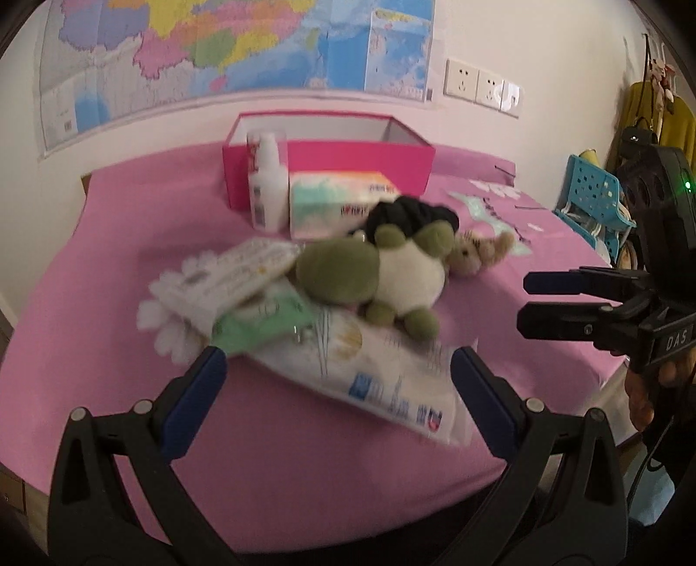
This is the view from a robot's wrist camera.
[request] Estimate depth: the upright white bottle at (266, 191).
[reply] 26.8 centimetres.
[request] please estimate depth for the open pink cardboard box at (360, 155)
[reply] 31.7 centimetres.
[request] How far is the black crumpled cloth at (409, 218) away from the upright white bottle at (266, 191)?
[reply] 15.0 centimetres.
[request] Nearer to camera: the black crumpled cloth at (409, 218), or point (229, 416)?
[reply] Point (229, 416).
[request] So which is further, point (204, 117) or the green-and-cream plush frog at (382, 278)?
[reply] Point (204, 117).
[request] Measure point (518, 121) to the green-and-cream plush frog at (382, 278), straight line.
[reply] 68.0 centimetres.
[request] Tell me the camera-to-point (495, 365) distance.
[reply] 18.3 centimetres.
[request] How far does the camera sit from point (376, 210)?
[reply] 21.4 centimetres.
